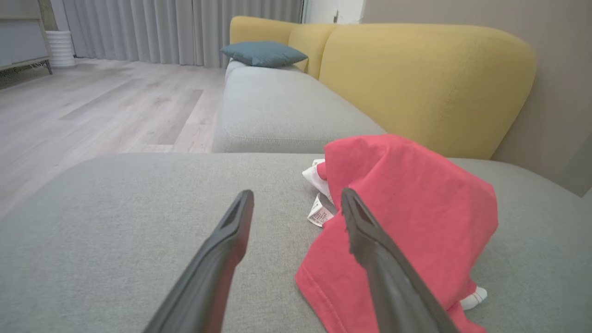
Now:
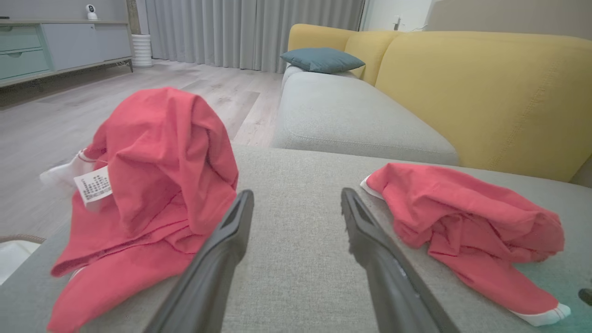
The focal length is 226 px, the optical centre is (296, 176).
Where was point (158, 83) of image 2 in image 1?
[83, 85]
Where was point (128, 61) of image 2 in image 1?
[45, 62]
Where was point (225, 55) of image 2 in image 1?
[162, 51]
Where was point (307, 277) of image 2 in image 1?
[229, 302]
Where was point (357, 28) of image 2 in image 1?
[299, 20]
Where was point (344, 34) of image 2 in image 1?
[286, 26]
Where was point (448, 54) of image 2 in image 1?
[380, 46]
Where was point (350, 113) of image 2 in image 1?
[291, 109]
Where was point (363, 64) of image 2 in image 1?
[306, 58]
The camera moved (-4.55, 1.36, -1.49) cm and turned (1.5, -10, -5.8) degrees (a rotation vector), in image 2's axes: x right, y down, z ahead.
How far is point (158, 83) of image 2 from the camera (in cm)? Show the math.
Same point in image 1: (83, 85)
Lens distortion: too large to triangulate
Estimated depth ≈ 212.5 cm
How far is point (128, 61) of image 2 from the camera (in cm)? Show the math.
Same point in image 1: (45, 62)
Lens distortion: too large to triangulate
Estimated depth ≈ 242.1 cm
